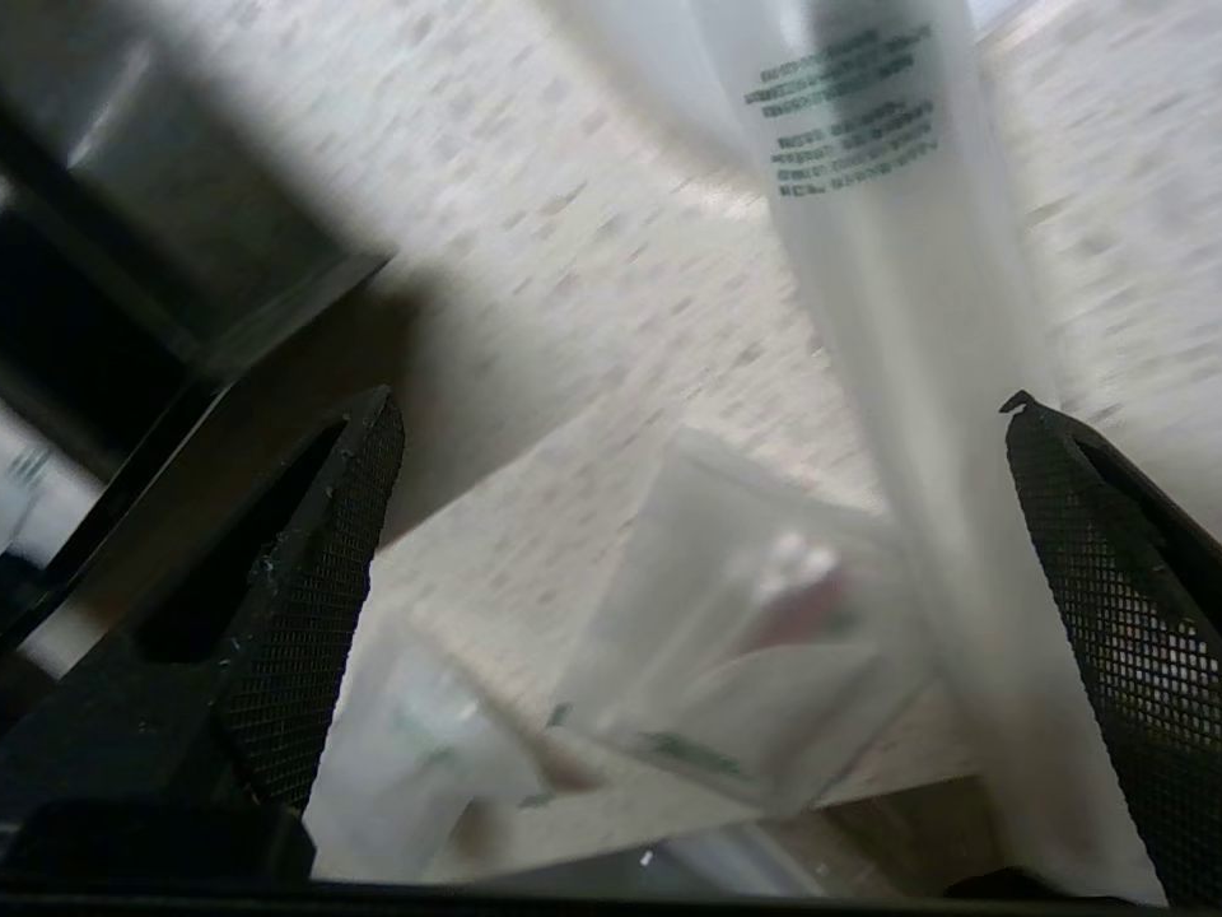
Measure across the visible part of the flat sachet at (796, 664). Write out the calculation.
Physical size ≈ 7.0 cm
Opposite edges: (611, 578), (901, 713)
Size in pixels = √((901 − 611)² + (713 − 578)²) = 320 px
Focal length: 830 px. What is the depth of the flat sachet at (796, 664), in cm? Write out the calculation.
Depth = focal length × physical size ÷ size in pixels = 830 × 7.0 ÷ 320 = 18.2 cm
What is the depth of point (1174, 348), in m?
0.121
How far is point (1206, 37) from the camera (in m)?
0.100
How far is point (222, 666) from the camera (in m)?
0.078
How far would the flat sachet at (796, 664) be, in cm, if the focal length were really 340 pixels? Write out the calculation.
Depth = focal length × physical size ÷ size in pixels = 340 × 7.0 ÷ 320 = 7.4 cm
